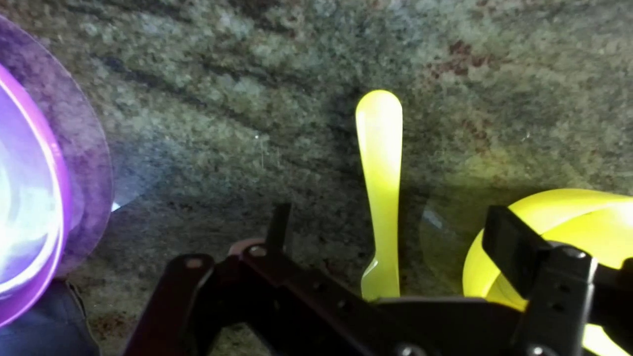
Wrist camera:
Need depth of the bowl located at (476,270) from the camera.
Roughly 18.6 centimetres from the viewpoint.
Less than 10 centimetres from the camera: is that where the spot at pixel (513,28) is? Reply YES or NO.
NO
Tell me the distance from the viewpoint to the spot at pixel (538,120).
I'd say 18.6 centimetres.
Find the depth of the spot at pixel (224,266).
11.5 centimetres.
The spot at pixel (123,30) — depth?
Close to 17.2 centimetres.
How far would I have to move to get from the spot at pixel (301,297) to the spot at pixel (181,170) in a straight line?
The distance is about 13.1 centimetres.
